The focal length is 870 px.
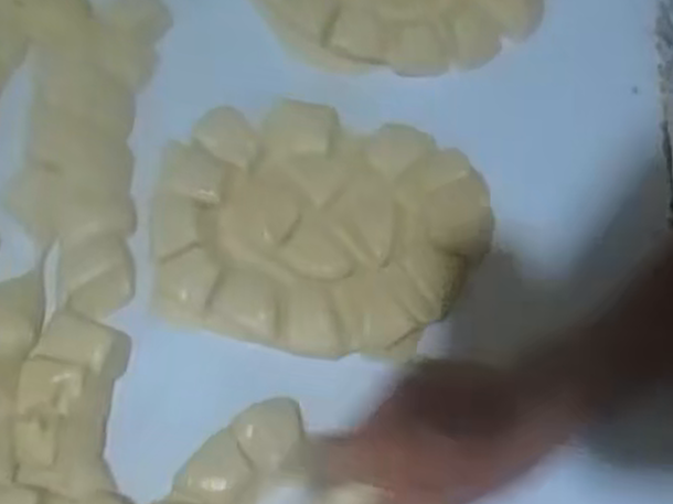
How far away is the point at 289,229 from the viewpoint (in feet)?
1.942

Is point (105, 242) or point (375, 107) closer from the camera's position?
point (105, 242)

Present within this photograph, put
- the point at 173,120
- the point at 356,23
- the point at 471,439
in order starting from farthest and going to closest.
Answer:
the point at 173,120 → the point at 356,23 → the point at 471,439

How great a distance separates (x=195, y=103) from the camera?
2.655ft

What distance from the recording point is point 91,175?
0.620 meters

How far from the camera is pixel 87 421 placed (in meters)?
0.531

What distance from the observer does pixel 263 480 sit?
0.514m

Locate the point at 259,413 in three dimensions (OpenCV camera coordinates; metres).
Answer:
(-0.047, 0.099, 0.531)

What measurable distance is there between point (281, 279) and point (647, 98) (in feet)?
1.017

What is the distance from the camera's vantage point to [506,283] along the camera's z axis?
65.0 centimetres

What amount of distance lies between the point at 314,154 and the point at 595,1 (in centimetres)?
25.9

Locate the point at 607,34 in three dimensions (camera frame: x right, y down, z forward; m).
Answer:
(0.204, -0.163, 0.663)

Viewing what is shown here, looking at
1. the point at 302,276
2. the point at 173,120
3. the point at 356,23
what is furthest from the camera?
the point at 173,120

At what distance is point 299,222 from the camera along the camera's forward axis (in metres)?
0.594

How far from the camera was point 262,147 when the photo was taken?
24.00 inches

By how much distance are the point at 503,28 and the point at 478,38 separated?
22 mm

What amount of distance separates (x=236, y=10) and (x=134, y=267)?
28.8 centimetres

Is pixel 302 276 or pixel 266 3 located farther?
pixel 266 3

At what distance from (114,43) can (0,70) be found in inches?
3.34

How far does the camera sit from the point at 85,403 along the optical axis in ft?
1.751

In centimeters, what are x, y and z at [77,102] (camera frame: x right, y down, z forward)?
(-18.8, -10.8, 64.6)

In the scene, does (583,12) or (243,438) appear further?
(583,12)

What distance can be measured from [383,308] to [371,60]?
201 millimetres
